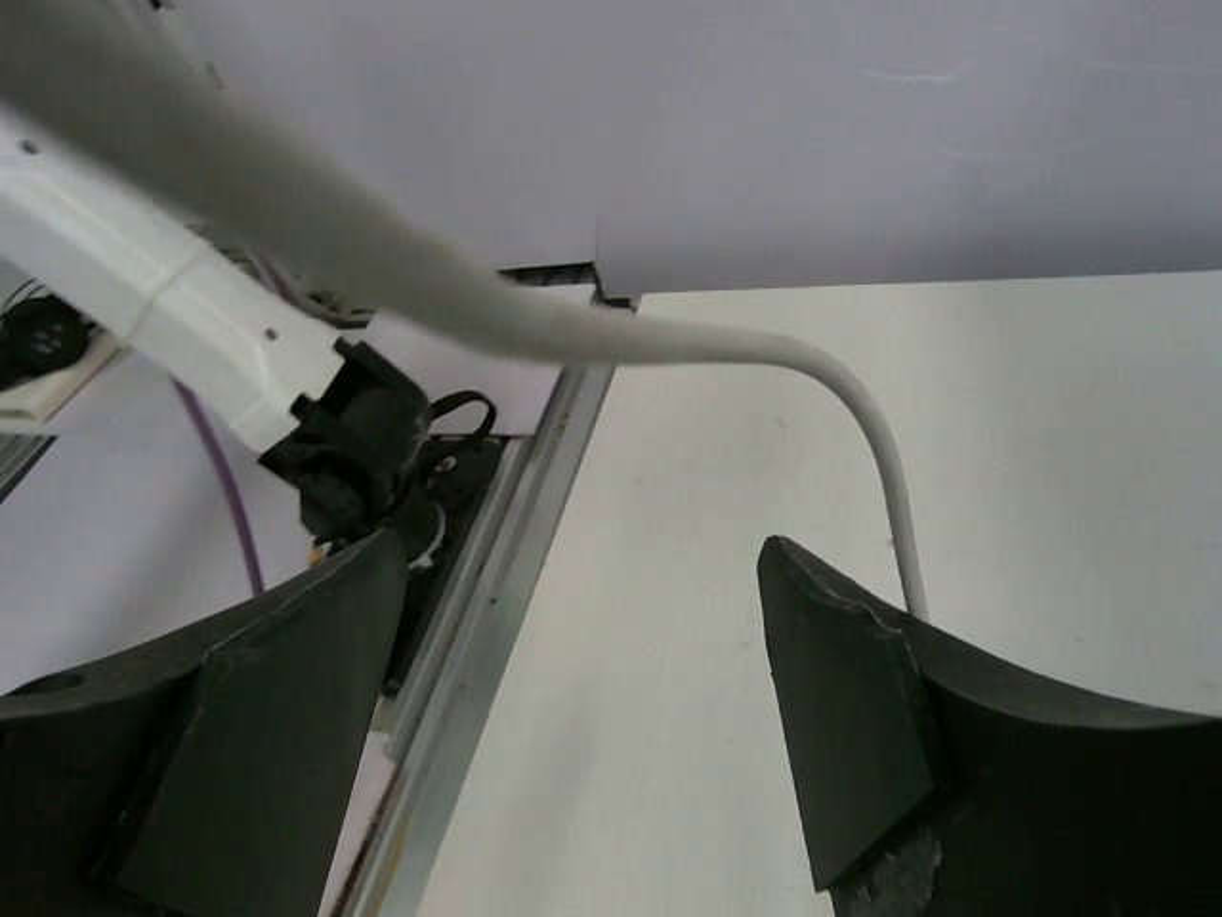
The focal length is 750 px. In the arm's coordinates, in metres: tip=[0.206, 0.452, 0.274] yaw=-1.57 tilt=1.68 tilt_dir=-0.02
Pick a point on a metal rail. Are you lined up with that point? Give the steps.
Metal rail: at (478, 631)
Going straight down, the gripper lands at: (705, 914)
Gap right in the image ≈ -0.129 m
Gap up in the image ≈ 0.164 m
Image right, in the arm's axes = (cos(yaw), sin(yaw)) = (cos(-1.57), sin(-1.57)) = (0.001, -1.000)
Image up, in the arm's axes = (-sin(yaw), cos(yaw)) = (1.000, 0.001)
Move = gap right × image right + gap up × image up = -0.129 × (0.001, -1.000) + 0.164 × (1.000, 0.001) = (0.164, 0.129) m
New position = tip + move = (0.206, 0.452) + (0.164, 0.129) = (0.370, 0.581) m
Distance to move = √(0.164² + 0.129²) = 0.209 m
Lined up (within 0.02 m)? 0.209 ≥ 0.02, so no
